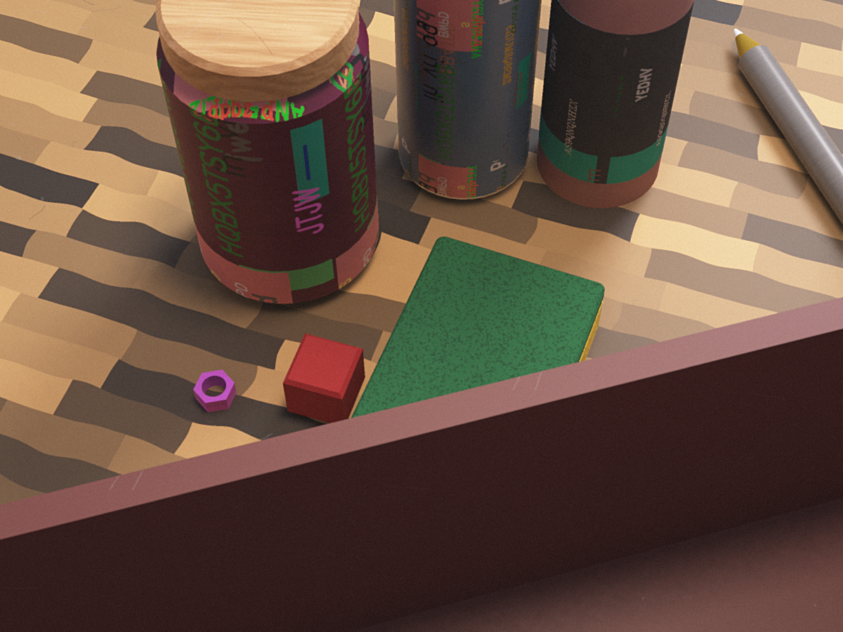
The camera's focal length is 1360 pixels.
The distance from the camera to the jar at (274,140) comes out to 43.4 centimeters.
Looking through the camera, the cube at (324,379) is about 47.1 centimeters away.
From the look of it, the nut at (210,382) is 49.3 centimeters from the camera.
